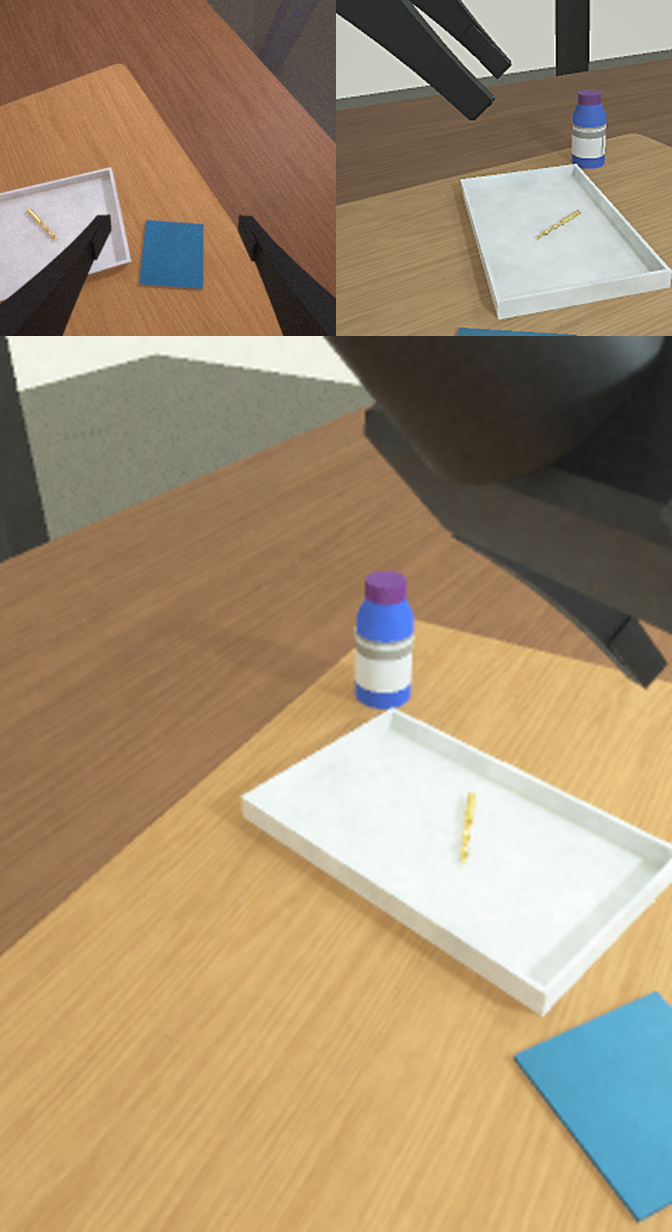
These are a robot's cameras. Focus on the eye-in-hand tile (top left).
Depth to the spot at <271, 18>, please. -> The distance between the camera and the spot at <271, 18> comes out to 2091 mm.
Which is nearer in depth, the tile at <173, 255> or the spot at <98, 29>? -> Of the tile at <173, 255> and the spot at <98, 29>, the one in front from the camera's view is the tile at <173, 255>.
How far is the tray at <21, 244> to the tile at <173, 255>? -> The tray at <21, 244> and the tile at <173, 255> sit about 219 mm from each other.
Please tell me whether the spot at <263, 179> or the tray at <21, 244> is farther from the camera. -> Of the spot at <263, 179> and the tray at <21, 244>, the one with the larger depth is the spot at <263, 179>.
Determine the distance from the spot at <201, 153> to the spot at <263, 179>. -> Measured in 3D, the distance from the spot at <201, 153> to the spot at <263, 179> is 115 mm.
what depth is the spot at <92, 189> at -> The distance between the camera and the spot at <92, 189> comes out to 383 mm.
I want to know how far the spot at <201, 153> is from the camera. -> Seen from the camera, the spot at <201, 153> lies at a depth of 422 mm.
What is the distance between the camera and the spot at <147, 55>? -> The spot at <147, 55> is at a depth of 522 mm.
